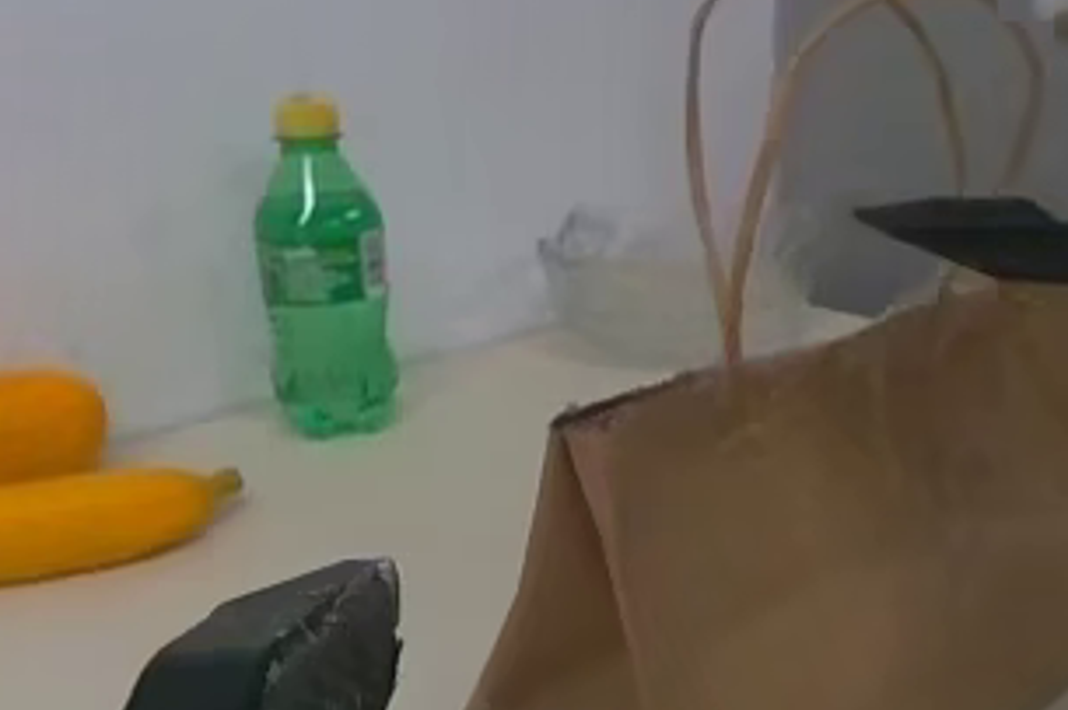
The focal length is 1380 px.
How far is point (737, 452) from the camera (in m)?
0.317
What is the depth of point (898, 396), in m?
0.358
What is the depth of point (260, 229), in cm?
65.8
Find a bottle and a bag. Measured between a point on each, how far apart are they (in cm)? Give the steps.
Bottle: at (323, 260), depth ≈ 64.9 cm
Bag: at (821, 571), depth ≈ 33.7 cm
Offset in the image plane ≈ 23.4 cm
Depth offset = 64.9 - 33.7 = 31.2 cm
Distance = √(offset in the image plane² + depth offset²) = √(23.4² + 31.2²) = 39.0 cm
